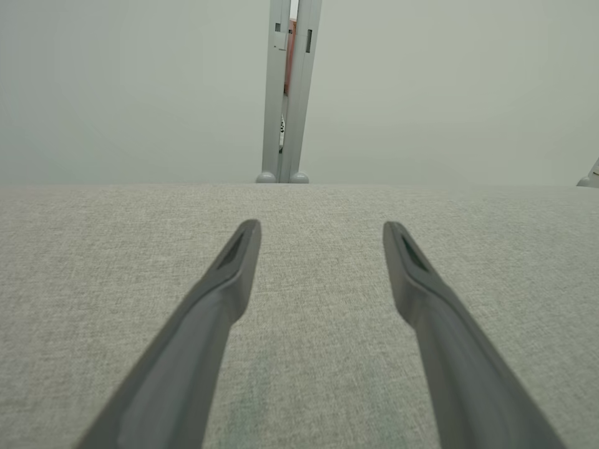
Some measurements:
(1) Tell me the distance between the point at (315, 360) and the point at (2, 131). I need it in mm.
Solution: The distance is about 610 mm.
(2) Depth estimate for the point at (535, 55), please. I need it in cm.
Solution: The depth is 61.1 cm.
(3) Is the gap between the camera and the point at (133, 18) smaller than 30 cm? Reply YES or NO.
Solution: NO
